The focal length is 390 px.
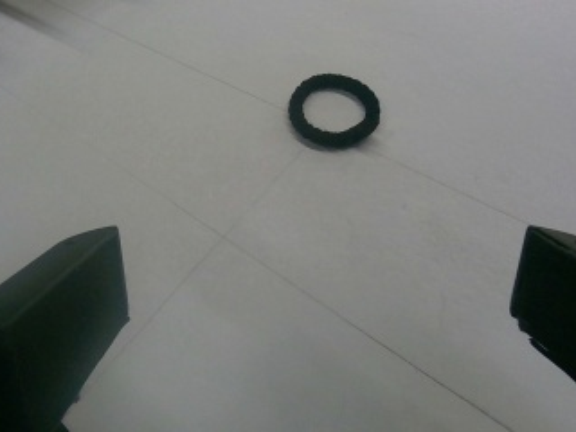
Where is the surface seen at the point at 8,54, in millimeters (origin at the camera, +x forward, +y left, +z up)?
(311, 227, 131)

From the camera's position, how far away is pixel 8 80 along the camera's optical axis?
0.292 meters

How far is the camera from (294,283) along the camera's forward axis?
190 millimetres

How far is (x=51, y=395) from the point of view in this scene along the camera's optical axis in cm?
6.4

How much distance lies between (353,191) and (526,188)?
9.2 cm

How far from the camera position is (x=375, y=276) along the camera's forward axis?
0.189m

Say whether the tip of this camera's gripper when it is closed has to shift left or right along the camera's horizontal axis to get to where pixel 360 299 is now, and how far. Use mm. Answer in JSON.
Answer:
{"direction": "right", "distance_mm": 27}

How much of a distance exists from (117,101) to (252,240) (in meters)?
0.152

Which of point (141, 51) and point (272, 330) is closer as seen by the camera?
point (272, 330)

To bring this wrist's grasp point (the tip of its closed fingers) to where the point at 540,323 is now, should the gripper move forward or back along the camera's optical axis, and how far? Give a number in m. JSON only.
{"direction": "back", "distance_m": 0.030}

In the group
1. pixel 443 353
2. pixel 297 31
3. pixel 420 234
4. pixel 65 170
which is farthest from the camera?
pixel 297 31

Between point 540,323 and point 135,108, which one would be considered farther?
point 135,108

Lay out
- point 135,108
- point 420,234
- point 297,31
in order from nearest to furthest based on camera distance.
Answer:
point 420,234
point 135,108
point 297,31

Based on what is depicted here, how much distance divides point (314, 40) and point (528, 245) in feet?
0.823

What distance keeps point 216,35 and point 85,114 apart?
0.383 feet

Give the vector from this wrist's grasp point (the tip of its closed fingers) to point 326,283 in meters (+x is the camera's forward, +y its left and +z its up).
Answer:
(0.076, -0.011, -0.026)

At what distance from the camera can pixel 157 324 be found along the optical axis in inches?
7.19

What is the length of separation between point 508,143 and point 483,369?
0.133 metres

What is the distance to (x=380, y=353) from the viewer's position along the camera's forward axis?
0.556ft

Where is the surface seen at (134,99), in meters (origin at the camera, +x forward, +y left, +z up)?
(0.270, 0.107, 0.081)

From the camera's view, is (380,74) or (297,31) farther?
(297,31)

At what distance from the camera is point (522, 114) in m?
0.239

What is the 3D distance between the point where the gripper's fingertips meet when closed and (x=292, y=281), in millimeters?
82

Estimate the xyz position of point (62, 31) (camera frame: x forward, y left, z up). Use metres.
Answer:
(0.324, 0.190, 0.155)

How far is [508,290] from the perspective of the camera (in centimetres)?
18.1

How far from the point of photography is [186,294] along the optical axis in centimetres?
19.0

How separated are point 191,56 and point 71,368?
269 mm
